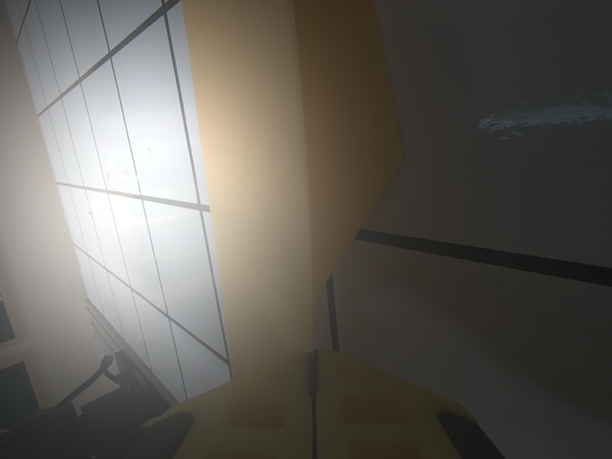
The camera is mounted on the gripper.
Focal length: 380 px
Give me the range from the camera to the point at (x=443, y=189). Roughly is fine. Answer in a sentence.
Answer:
It's roughly 97mm from the lens.
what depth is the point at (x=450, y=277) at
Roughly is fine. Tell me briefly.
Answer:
Approximately 102mm.
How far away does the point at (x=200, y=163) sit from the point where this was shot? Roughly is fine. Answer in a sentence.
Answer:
It's roughly 196mm from the lens.
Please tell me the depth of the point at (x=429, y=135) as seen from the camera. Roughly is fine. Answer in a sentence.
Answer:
I'd say 96mm.
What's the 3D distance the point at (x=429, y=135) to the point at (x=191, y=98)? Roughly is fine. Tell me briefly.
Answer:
About 132mm, straight-line.
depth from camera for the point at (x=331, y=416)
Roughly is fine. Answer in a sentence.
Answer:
That's 62mm.
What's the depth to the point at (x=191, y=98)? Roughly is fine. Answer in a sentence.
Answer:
It's roughly 185mm from the lens.
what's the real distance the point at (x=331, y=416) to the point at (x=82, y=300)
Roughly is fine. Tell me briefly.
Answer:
About 729mm.
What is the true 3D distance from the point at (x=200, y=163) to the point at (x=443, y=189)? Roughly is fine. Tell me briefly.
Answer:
Just about 137mm.
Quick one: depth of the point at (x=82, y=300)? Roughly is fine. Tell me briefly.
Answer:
Somewhere near 665mm.
